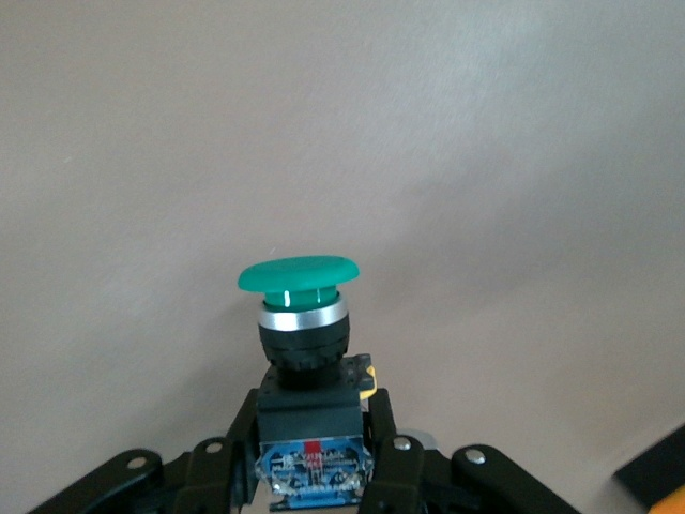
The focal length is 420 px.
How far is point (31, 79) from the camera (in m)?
0.230
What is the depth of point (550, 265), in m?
0.245
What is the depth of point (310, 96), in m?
0.230
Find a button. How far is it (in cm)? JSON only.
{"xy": [298, 275], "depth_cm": 12.5}
